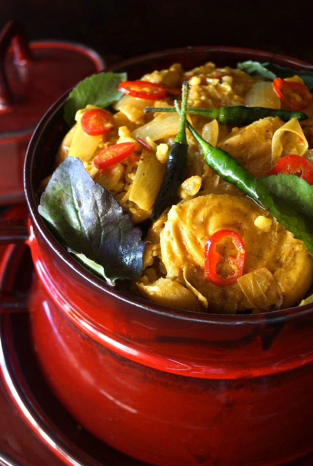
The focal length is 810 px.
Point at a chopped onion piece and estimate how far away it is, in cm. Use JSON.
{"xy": [289, 140], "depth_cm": 29.7}
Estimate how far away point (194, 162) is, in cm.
30.0
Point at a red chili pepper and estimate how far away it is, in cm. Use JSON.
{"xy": [224, 257], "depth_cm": 27.9}
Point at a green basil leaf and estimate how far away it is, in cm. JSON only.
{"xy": [92, 222], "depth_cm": 29.2}
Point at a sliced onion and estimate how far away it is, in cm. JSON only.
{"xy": [262, 96], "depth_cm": 31.8}
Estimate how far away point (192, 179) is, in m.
0.29
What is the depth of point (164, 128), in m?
0.31
